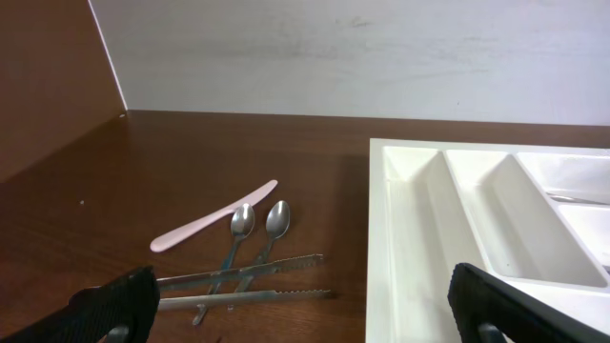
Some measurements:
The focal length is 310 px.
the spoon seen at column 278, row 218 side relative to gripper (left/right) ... left
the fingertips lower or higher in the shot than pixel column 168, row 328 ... higher
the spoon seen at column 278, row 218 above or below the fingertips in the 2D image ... above
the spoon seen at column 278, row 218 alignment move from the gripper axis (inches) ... 1.2 left and 5.1 down
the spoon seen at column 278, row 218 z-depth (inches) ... 13.8
